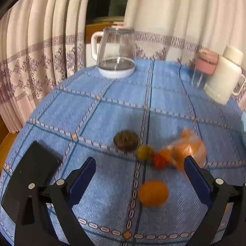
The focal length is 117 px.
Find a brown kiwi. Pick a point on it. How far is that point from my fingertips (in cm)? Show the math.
Where the fingertips would meet: pixel (139, 154), depth ≈ 13.1 cm
Brown kiwi: pixel (126, 140), depth ≈ 18.6 cm
Ahead = object depth − fingertip depth = 18.6 − 13.1 = 5.5 cm
Right of the fingertips ≈ -2.1 cm
Down from the fingertips ≈ -0.9 cm
Total distance = √(ahead² + right² + down²) = √(5.5² + (-2.1)² + (-0.9)²) = 6.0 cm
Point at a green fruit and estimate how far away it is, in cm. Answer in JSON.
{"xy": [145, 152], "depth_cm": 17.8}
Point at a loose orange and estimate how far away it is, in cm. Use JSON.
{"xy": [153, 193], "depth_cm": 12.2}
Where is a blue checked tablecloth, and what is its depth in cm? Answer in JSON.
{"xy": [112, 98], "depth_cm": 28.9}
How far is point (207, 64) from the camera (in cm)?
33.2
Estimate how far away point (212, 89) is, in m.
0.391
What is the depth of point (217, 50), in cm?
40.2
